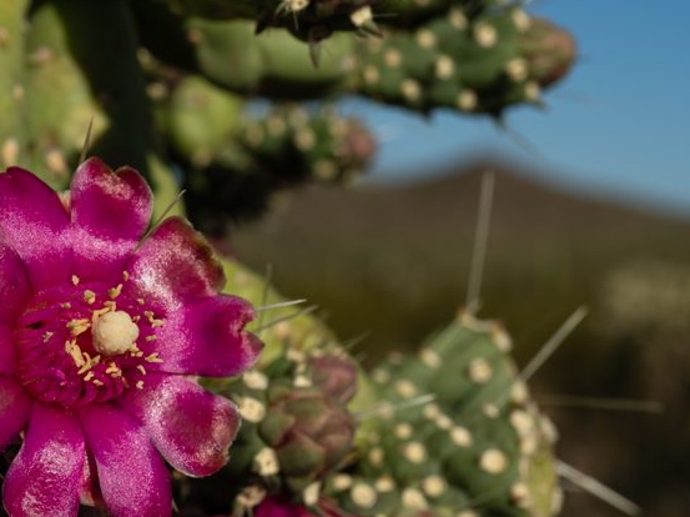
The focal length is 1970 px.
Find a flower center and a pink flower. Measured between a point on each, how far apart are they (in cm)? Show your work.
Flower center: at (85, 342), depth ≈ 26.9 cm
Pink flower: at (76, 347), depth ≈ 26.8 cm
Offset in the image plane ≈ 0.1 cm
Depth offset = 26.9 − 26.8 = 0.1 cm
Straight-line distance = √(offset in the image plane² + depth offset²) = √(0.1² + 0.1²) = 0.1 cm
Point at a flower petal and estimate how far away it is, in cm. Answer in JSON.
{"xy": [129, 473], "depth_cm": 26.5}
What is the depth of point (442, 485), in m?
0.361
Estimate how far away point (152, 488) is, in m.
0.265
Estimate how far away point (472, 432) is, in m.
0.377
